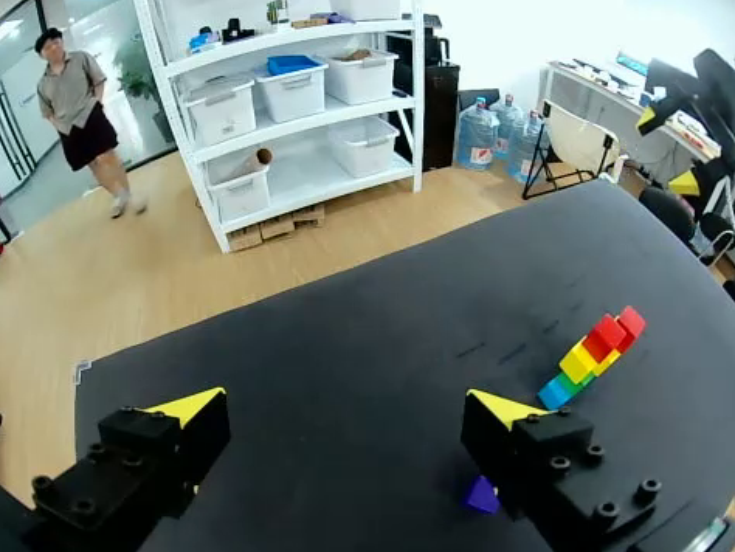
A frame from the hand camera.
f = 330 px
**Camera-to-pixel (x=127, y=414) range, in metres? No need to be exact. Number only.**
0.06

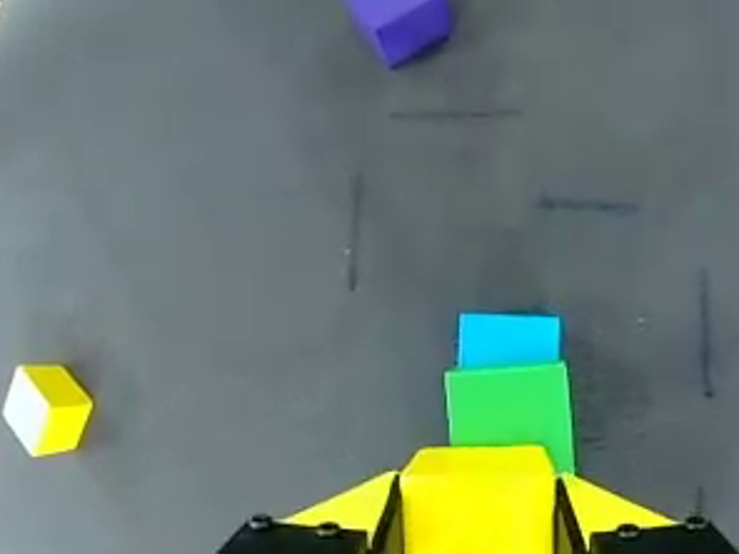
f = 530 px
**Camera-to-blue cube at (x=508, y=340) range, in metres? No need to be exact. Number only.**
0.15

